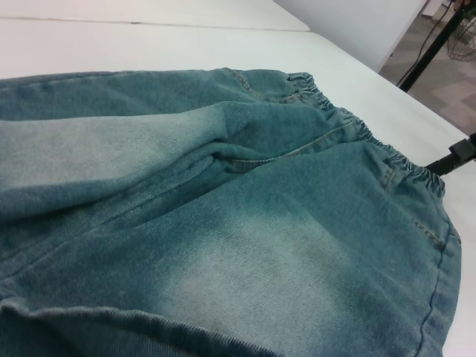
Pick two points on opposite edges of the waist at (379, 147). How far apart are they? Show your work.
Actual size ≈ 22.0 cm
Opposite edges: (289, 76), (441, 196)
Size in the image = √((441 − 289)² + (196 − 76)²) = 194 px
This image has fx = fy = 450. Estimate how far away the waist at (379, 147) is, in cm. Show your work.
Distance from the camera = focal length × actual size / size in the image = 450 × 22.0 / 194 = 51.0 cm
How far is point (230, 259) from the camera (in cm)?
29.0
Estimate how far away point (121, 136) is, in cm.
30.8
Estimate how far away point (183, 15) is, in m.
0.642
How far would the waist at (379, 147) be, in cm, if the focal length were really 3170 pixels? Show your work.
Distance from the camera = focal length × actual size / size in the image = 3170 × 22.0 / 194 = 359.5 cm
